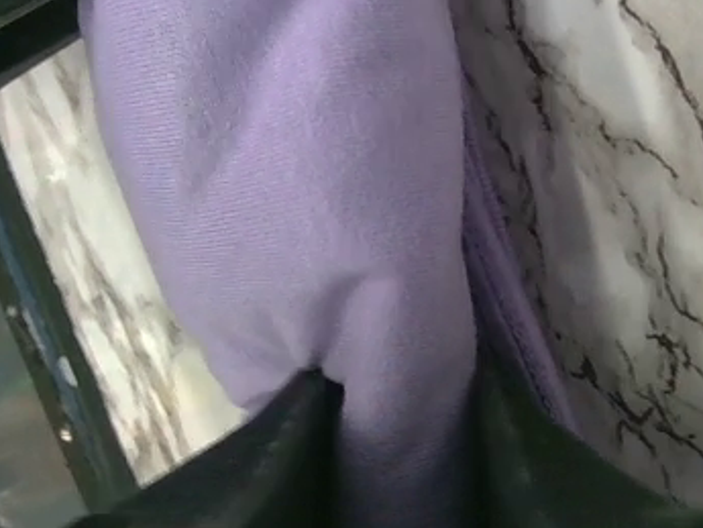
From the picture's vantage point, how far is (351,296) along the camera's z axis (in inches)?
4.63

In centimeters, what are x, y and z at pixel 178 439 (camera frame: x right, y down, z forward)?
(-6.9, 7.1, 33.1)

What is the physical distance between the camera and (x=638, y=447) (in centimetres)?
13.3

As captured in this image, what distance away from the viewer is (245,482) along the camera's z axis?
8.9 centimetres

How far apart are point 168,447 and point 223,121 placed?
25.2 cm

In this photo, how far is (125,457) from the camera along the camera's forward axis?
0.409 metres

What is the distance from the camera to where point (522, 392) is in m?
0.120

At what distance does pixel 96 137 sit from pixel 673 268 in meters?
0.221

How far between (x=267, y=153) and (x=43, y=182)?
266 mm

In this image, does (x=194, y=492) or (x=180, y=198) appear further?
(x=180, y=198)

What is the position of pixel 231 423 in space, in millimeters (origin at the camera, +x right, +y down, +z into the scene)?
(-40, 54, 278)

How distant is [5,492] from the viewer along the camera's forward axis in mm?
774

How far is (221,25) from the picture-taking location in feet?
0.377

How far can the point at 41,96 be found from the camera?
1.043ft

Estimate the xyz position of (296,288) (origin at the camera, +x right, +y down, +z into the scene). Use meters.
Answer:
(-0.008, 0.004, 0.122)

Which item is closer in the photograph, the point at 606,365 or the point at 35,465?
the point at 606,365

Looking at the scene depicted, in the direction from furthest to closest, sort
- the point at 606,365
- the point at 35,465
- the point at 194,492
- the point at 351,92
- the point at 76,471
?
1. the point at 35,465
2. the point at 76,471
3. the point at 606,365
4. the point at 351,92
5. the point at 194,492

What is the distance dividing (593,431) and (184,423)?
20.9cm

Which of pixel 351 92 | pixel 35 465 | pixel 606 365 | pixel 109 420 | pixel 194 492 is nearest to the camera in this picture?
pixel 194 492

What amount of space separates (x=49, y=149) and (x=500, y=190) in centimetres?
24.3

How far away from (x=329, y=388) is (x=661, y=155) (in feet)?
0.200

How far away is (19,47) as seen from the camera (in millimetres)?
181
